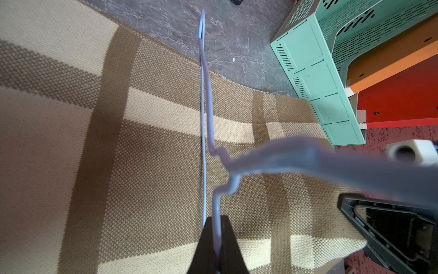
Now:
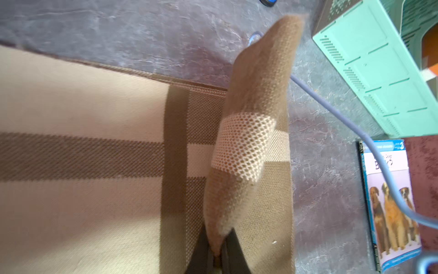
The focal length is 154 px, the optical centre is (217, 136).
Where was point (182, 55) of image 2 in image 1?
[140, 9]
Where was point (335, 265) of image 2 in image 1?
hidden
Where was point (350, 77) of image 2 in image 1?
[297, 86]
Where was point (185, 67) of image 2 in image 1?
[141, 20]
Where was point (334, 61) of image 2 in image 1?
[286, 69]
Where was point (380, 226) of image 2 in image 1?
hidden
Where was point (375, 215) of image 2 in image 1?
hidden
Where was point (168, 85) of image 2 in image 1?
[117, 25]
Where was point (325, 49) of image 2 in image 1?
[279, 56]
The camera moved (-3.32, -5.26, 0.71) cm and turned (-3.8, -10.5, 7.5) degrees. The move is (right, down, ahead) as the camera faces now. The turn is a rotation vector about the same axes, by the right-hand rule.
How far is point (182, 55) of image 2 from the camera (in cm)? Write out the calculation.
Match in image 1: (140, 9)
Lens distortion: small, but non-square pixels can throw off triangulation
Estimated depth ≈ 17.4 cm
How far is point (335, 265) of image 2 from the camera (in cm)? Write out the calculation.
Match in image 1: hidden, so can't triangulate
Estimated depth ≈ 24.1 cm
